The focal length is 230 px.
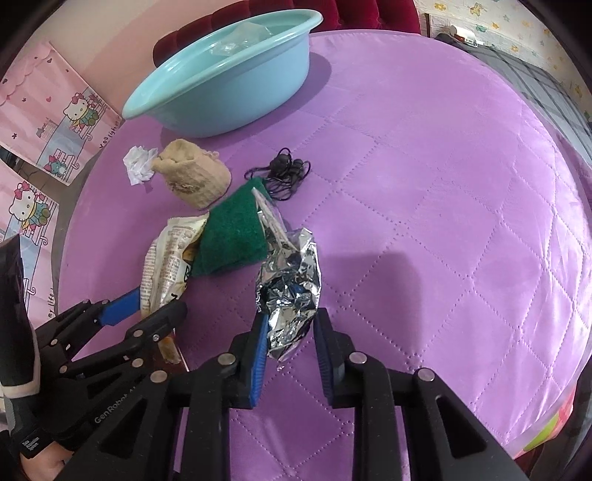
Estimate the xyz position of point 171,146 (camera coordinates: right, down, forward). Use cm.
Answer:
(-10.7, -9.8, 16.5)

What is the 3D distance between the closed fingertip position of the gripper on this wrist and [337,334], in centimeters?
3.9

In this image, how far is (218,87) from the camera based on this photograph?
14.9 cm

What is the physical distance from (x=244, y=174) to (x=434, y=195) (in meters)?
0.163

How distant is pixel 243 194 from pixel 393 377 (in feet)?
0.528

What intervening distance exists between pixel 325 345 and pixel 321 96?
0.250 m

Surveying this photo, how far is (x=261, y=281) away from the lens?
0.378 feet

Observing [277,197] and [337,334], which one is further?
[277,197]

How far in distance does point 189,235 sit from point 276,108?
0.175m

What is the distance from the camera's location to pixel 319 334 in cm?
9.9

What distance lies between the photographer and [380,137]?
169 mm

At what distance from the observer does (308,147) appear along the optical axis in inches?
7.44

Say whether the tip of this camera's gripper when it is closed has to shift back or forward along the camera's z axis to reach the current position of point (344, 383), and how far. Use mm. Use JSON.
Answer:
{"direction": "back", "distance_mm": 60}

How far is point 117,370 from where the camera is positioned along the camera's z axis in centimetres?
8.9

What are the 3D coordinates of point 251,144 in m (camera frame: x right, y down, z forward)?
(-0.042, -0.117, 0.213)

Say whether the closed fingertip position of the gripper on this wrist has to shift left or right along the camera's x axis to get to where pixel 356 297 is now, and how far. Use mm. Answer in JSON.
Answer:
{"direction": "right", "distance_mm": 39}

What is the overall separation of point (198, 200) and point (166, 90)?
0.783ft

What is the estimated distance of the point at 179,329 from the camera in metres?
0.171

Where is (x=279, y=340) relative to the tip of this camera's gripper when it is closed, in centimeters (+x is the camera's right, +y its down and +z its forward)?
(-0.7, 0.6, -1.9)

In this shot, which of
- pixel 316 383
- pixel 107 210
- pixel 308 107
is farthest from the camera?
pixel 107 210

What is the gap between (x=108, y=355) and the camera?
0.303ft

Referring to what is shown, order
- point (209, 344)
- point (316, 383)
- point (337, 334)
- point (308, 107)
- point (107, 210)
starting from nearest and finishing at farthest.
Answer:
point (337, 334), point (316, 383), point (209, 344), point (308, 107), point (107, 210)

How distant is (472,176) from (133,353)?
0.892 ft

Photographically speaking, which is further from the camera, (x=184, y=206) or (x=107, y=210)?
(x=107, y=210)

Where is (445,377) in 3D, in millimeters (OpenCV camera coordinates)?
(95, 75, 103)

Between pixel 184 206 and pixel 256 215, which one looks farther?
pixel 184 206

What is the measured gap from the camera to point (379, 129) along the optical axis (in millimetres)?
172
